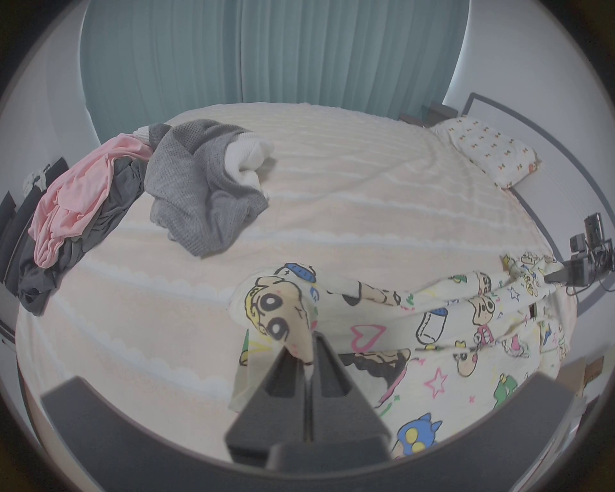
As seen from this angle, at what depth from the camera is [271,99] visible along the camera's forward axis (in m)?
0.965

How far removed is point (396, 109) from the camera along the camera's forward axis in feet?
3.546

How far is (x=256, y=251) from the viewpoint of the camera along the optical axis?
16.9cm

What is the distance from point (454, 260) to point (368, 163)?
25.7 centimetres

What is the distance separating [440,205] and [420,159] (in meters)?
0.235

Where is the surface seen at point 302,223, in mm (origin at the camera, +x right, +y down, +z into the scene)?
(-4, -27, 194)

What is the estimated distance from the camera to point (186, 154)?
14.8 cm

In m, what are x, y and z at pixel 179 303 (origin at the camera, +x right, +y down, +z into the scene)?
(-0.119, 0.054, 0.129)

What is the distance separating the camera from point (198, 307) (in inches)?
5.09

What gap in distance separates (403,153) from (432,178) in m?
0.139

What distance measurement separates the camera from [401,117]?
1109 mm

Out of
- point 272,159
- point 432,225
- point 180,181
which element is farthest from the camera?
point 272,159

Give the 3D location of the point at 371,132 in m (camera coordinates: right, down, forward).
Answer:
(0.241, -0.421, 0.517)

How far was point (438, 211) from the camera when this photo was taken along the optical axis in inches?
9.41

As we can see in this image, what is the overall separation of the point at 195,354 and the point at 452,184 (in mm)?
576

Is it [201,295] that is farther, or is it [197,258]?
[197,258]

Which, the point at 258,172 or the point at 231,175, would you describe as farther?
the point at 258,172

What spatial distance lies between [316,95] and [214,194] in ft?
4.340

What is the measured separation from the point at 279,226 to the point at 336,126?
1.715ft

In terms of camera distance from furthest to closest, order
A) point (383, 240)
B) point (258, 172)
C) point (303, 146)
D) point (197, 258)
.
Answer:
point (303, 146)
point (258, 172)
point (383, 240)
point (197, 258)

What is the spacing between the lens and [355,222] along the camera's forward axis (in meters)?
0.198

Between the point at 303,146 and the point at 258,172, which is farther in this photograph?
the point at 303,146

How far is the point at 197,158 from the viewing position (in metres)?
0.170
